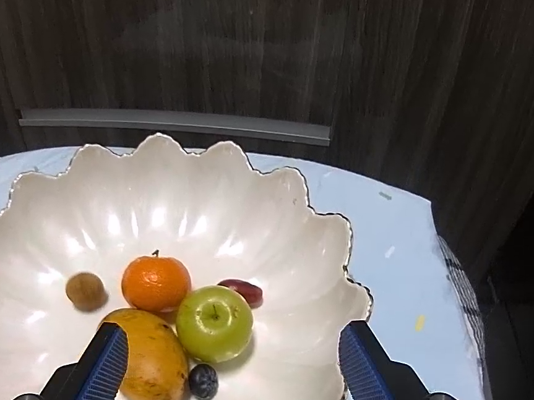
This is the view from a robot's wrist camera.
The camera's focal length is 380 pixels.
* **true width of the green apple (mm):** 46
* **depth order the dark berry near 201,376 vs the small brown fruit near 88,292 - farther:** small brown fruit
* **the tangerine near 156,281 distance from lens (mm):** 240
